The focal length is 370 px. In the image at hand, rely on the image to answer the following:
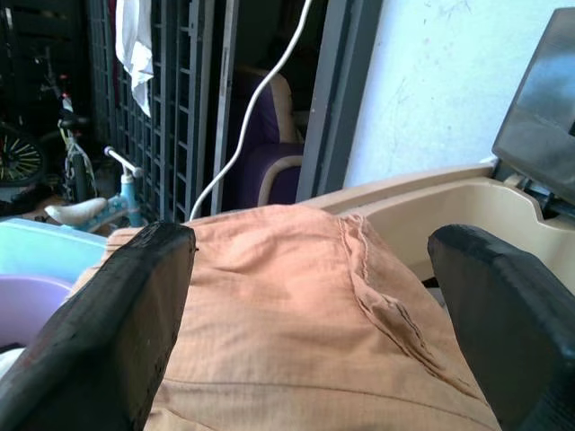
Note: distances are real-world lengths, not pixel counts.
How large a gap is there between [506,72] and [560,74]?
0.726ft

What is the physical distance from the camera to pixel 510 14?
515 millimetres

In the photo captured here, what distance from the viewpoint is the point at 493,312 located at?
7.4 cm

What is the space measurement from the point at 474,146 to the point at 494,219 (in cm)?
27.7

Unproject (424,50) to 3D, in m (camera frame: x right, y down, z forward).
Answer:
(0.239, -0.281, 0.638)

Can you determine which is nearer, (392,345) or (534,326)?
(534,326)

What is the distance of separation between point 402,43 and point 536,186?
1.389ft

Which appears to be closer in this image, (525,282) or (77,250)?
(525,282)

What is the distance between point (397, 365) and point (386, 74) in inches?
26.16

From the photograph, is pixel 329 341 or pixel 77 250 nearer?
pixel 329 341

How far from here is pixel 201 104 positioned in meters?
1.27

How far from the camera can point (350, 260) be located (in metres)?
0.19

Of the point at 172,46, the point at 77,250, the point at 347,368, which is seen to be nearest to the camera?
the point at 347,368

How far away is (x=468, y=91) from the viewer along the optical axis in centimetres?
58.4

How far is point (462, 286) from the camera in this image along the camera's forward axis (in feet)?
0.29

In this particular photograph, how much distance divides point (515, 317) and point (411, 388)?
0.08m

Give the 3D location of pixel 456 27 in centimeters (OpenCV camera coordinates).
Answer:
(27.1, -29.5, 58.4)

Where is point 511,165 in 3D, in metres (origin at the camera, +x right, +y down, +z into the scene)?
(0.226, -0.045, 0.368)

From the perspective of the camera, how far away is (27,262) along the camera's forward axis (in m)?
0.63

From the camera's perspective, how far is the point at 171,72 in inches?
50.30

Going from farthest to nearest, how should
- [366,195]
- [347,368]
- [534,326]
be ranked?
[366,195] → [347,368] → [534,326]

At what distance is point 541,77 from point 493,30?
0.24 m

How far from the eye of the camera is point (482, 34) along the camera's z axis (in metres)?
0.55
